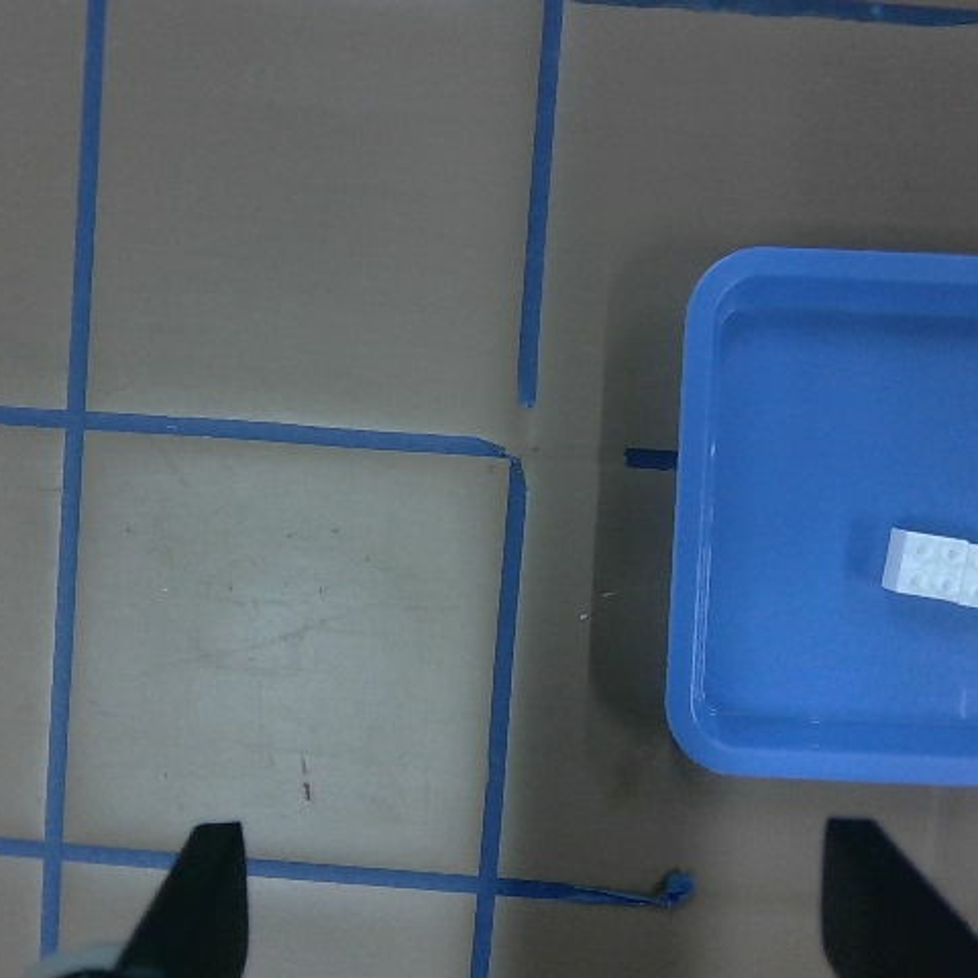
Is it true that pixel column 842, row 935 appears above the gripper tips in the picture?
nope
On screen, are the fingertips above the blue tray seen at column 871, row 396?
nope
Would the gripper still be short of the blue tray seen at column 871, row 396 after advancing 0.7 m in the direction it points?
nope
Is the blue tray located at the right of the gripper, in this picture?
yep
